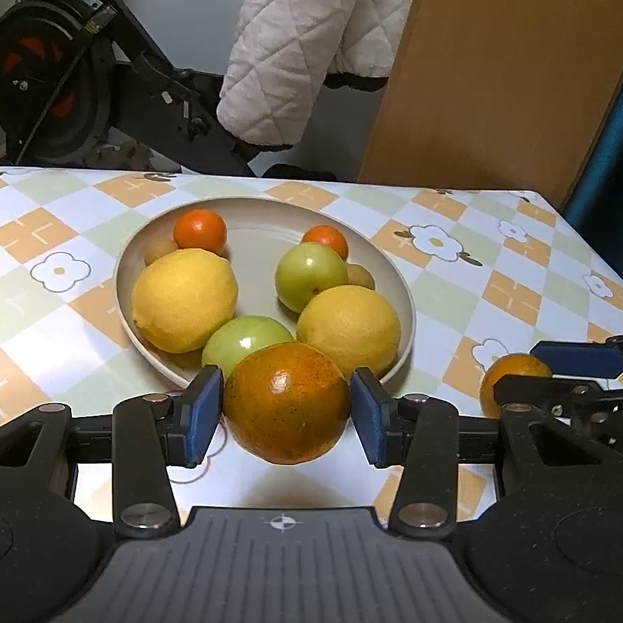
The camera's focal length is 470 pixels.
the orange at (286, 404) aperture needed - 3.9 cm
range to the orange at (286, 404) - 13.5 cm
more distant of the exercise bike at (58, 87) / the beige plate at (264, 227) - the exercise bike
